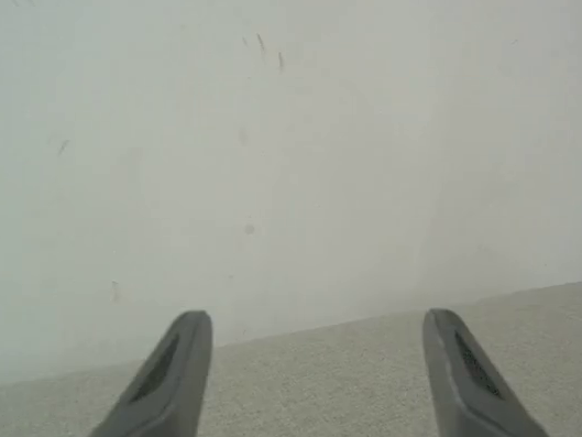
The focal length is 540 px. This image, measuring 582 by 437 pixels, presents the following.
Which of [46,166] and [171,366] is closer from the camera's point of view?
[171,366]

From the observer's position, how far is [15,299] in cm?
45.5

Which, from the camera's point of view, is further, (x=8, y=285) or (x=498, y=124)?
(x=498, y=124)

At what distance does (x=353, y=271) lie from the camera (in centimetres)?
58.7

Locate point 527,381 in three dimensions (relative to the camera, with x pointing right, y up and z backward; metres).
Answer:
(0.157, -0.109, -0.348)

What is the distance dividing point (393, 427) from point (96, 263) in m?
0.290

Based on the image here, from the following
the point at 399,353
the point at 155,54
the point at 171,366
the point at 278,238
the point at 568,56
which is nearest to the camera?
the point at 171,366

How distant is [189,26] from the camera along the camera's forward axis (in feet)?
1.448

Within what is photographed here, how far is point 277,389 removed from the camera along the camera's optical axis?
1.111 ft

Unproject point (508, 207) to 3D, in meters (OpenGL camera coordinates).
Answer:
(0.265, 0.013, -0.650)

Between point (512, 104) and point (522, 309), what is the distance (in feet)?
0.827

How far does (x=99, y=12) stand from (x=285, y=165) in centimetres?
19.3

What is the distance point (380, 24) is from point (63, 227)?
32.6 cm

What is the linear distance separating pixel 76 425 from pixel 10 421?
0.037 meters

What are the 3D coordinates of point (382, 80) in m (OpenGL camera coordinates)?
(0.087, 0.131, -0.526)

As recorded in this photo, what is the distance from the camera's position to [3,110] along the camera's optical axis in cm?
41.0

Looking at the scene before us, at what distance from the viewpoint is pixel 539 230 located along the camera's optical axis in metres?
0.689

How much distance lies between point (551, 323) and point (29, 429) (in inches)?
15.27

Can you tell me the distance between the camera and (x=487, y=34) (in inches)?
22.00

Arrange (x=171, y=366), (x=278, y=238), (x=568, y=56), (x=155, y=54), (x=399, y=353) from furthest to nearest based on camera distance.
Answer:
1. (x=568, y=56)
2. (x=278, y=238)
3. (x=155, y=54)
4. (x=399, y=353)
5. (x=171, y=366)

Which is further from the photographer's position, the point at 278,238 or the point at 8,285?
the point at 278,238

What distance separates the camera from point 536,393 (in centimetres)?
33.5

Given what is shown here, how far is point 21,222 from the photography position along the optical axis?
43.8cm
